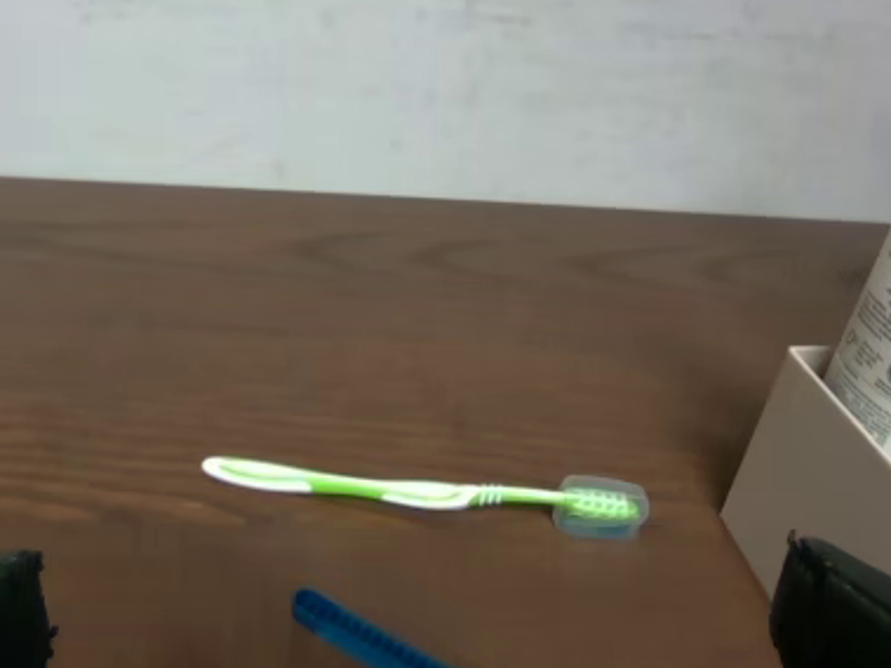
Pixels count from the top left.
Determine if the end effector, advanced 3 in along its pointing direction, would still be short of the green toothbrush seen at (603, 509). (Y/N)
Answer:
Y.
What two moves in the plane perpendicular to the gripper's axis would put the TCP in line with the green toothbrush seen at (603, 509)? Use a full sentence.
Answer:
To line the gripper up with the green toothbrush seen at (603, 509) in its own frame, it should move 0.086 m to the right and 0.138 m down.
